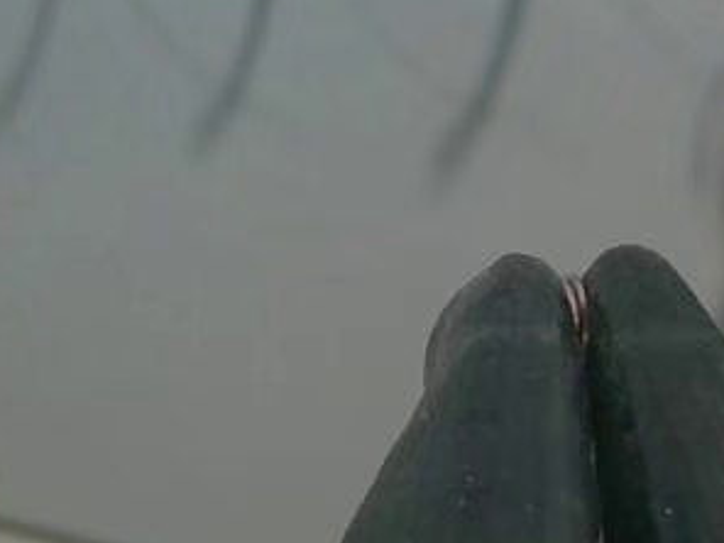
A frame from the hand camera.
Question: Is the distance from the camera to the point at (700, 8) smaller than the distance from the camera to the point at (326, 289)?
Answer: yes

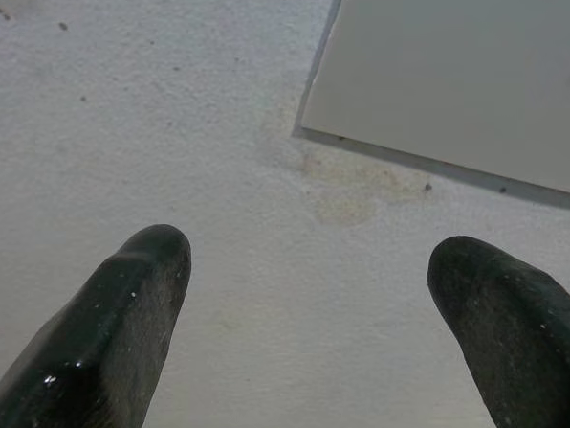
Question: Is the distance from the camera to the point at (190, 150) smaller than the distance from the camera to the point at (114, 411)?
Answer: no

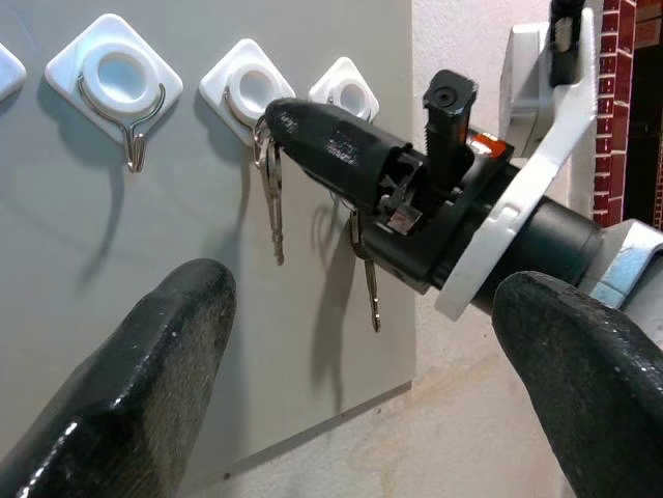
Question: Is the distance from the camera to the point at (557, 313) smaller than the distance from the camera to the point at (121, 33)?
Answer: yes

